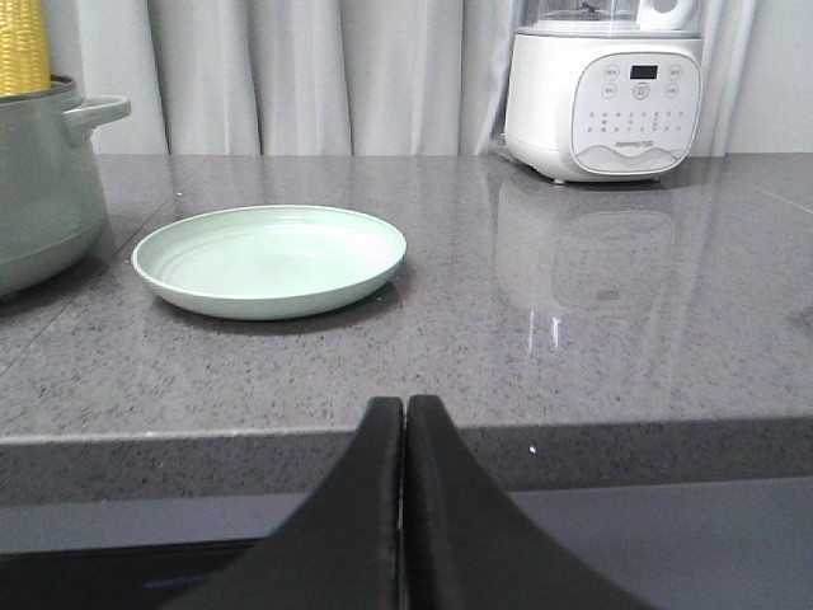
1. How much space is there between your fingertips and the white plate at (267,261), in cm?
Around 39.2 centimeters.
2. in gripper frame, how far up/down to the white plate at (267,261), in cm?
8.9 centimeters down.
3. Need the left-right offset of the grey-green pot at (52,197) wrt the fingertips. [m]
0.234 meters left.
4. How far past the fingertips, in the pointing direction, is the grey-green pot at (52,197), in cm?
Around 32.0 centimeters.
